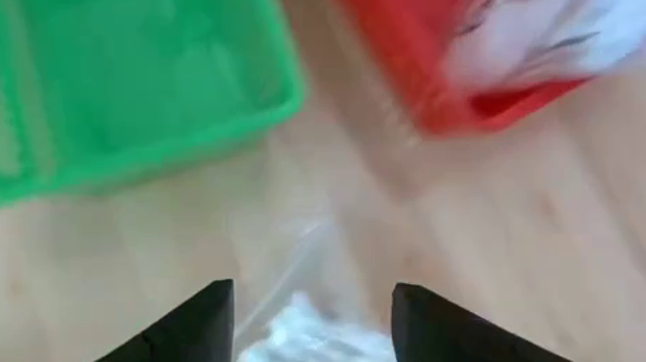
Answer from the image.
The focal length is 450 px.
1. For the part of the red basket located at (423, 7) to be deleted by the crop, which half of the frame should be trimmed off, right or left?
Right
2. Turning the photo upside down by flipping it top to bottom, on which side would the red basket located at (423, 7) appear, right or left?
Right
